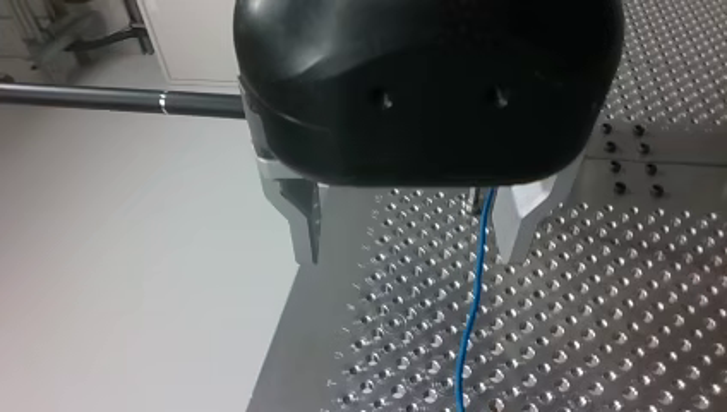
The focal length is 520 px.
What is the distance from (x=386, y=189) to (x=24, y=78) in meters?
2.122

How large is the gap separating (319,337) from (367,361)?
0.039 metres

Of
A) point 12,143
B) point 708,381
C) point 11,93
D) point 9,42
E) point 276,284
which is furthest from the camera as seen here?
point 9,42

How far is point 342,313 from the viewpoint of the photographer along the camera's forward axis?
1.237 ft

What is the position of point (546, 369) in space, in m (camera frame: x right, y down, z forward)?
(0.115, 0.098, 0.338)

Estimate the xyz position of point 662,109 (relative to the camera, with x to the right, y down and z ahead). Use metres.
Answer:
(0.304, -0.112, 0.540)

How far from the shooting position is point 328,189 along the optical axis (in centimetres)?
47.9

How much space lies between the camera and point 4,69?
2.013 metres

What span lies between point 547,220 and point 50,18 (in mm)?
2237

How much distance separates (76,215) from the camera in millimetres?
1557

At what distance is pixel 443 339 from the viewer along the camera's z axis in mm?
357

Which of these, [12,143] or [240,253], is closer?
[240,253]

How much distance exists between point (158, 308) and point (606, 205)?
116.2 centimetres

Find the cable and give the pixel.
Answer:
[470, 327]

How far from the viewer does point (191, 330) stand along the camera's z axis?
1.266 meters

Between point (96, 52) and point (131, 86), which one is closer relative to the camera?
point (131, 86)

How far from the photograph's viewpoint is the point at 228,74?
196.8 cm

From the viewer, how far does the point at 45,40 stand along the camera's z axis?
6.307ft
